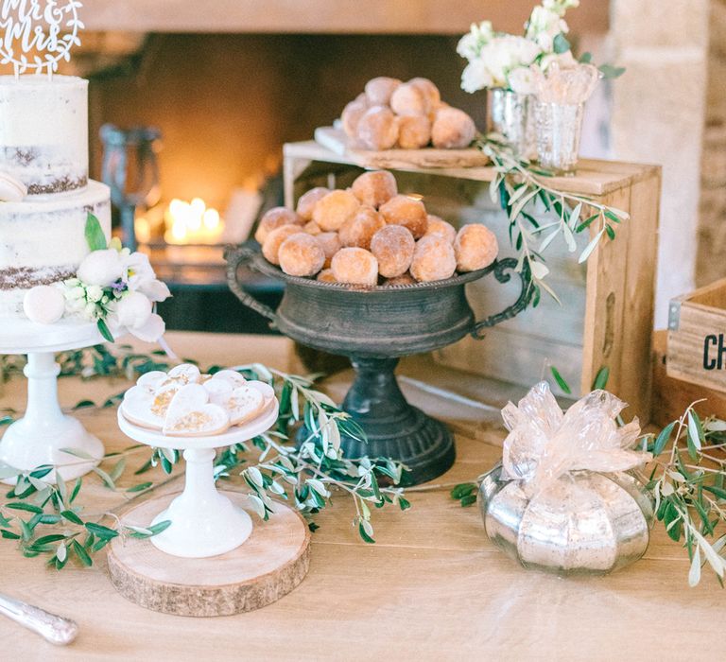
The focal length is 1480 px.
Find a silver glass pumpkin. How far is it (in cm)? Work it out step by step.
Position in the image: (569, 522)
Opposite edges: (482, 516), (648, 526)
Apparent span = sqrt((648 - 482)^2 + (526 - 516)^2) = 166 px
Real span: about 16.3 cm
Depth = focal length * real span / apparent span = 1480 * 16.3 / 166 = 145.3 cm
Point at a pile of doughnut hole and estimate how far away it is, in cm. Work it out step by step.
Position in the image: (370, 236)
Opposite edges: (258, 229), (498, 248)
Apparent span = sqrt((498 - 258)^2 + (248 - 229)^2) = 241 px
Real span: about 26.6 cm
Depth = focal length * real span / apparent span = 1480 * 26.6 / 241 = 163.4 cm
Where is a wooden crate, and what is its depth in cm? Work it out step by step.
Position in the image: (581, 288)
Opposite edges: (289, 144), (649, 334)
Apparent span = sqrt((649 - 289)^2 + (334 - 144)^2) = 407 px
Real span: about 50.2 cm
Depth = focal length * real span / apparent span = 1480 * 50.2 / 407 = 182.5 cm
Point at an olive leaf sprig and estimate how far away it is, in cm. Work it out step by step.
Position in the image: (312, 457)
Opposite edges: (238, 368), (406, 508)
Apparent span = sqrt((406 - 238)^2 + (508 - 368)^2) = 219 px
Real span: about 23.8 cm
Depth = focal length * real span / apparent span = 1480 * 23.8 / 219 = 160.8 cm
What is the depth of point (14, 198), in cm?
155.5
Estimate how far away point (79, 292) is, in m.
1.603
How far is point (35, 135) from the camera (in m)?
1.584
